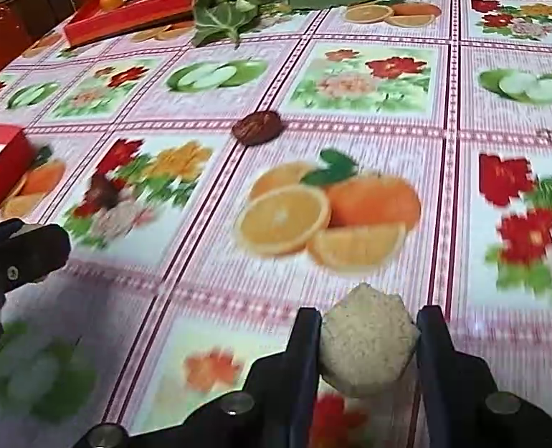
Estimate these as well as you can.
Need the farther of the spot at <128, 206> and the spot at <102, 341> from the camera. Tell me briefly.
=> I'd go with the spot at <128, 206>.
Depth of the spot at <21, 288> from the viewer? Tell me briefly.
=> Looks like 8.8 inches.
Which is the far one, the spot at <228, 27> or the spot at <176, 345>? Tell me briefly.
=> The spot at <228, 27> is the farther one.
